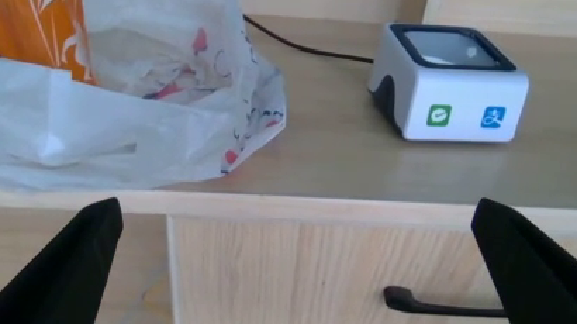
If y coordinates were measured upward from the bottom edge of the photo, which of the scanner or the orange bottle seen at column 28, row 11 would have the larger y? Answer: the orange bottle
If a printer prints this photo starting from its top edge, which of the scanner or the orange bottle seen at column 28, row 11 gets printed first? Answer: the orange bottle
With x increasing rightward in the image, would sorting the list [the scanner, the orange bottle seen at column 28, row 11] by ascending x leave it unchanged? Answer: no
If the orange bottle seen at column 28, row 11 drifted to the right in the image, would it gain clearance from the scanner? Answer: no
